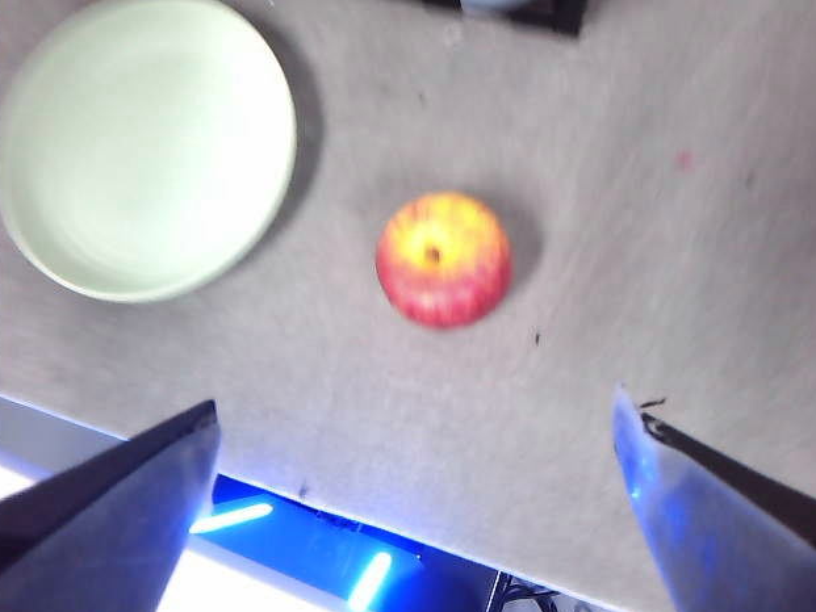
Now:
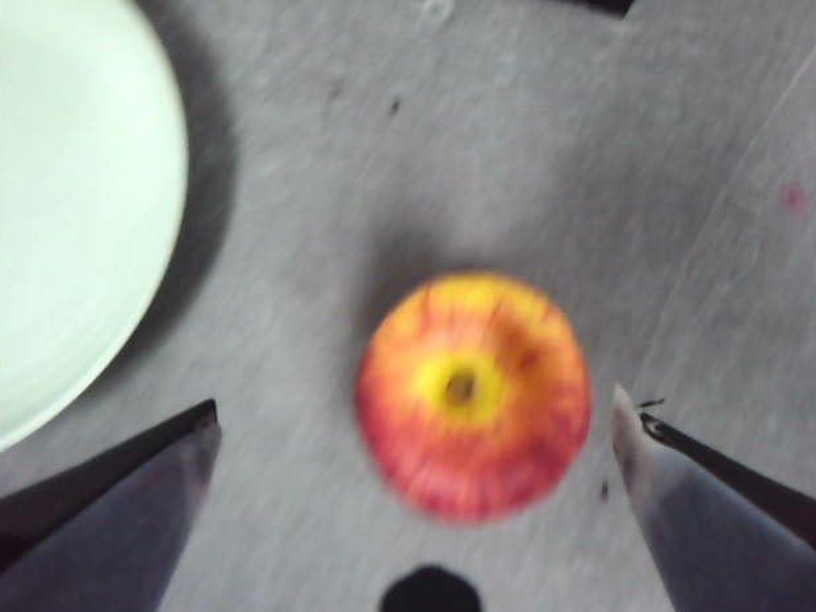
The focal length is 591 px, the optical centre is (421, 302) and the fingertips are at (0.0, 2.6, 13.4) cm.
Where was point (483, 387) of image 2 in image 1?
[443, 250]
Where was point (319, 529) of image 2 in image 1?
[362, 347]
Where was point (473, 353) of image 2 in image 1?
[439, 232]
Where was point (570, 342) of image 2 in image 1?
[494, 224]
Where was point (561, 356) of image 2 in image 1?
[487, 233]
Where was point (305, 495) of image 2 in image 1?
[355, 328]
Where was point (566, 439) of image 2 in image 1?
[486, 278]
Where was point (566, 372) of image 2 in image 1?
[490, 242]
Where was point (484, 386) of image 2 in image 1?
[444, 250]
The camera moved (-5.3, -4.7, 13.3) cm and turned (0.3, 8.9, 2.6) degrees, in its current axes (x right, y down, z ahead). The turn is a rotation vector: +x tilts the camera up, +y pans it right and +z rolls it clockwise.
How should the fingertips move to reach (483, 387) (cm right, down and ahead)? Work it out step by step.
Match in image 1: (443, 250)
Lens distortion: small
Without the rotation = (443, 250) rotated by (-0.3, -8.9, -2.6) degrees = (349, 254)
Disparity in x = 349 - 483 = -134 px
Pixels from centre = 349 - 421 = -72 px
Depth = (focal length · move right - pixels from centre · move ahead) / disparity = (591 · (-5.3) - (-72) · 13.3) / (-134) = (-3132.3 - (-957.6)) / (-134) = -2174.7 / (-134) = 16.2 cm
Right of the camera = (x - centre x) · depth / focal length = (483 - 421) · 16.2 / 591 = 1.7 cm
Down from the camera = (y - centre y) · depth / focal length = (387 - 302) · 16.2 / 591 = 2.3 cm
From the fingertips = (right, down, depth) - fingertips = (1.7, 2.3, 16.2) - (0.0, 2.6, 13.4) = (1.7, -0.3, 2.8) cm
Is that point where the fingertips would close? no
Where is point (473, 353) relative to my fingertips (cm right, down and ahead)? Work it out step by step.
Match in image 1: (439, 232)
Lens distortion: small
Without the rotation = (439, 232) rotated by (-0.3, -8.9, -2.6) degrees = (344, 236)
Disparity in x = 344 - 473 = -129 px
Pixels from centre = 344 - 421 = -77 px
Depth = (focal length · move right - pixels from centre · move ahead) / disparity = (591 · (-5.3) - (-77) · 13.3) / (-129) = (-3132.3 - (-1024.1)) / (-129) = -2108.2 / (-129) = 16.3 cm
Right of the camera = (x - centre x) · depth / focal length = (473 - 421) · 16.3 / 591 = 1.4 cm
Down from the camera = (y - centre y) · depth / focal length = (353 - 302) · 16.3 / 591 = 1.4 cm
From the fingertips = (right, down, depth) - fingertips = (1.4, 1.4, 16.3) - (0.0, 2.6, 13.4) = (1.4, -1.2, 2.9) cm
Is that point where the fingertips would close? no
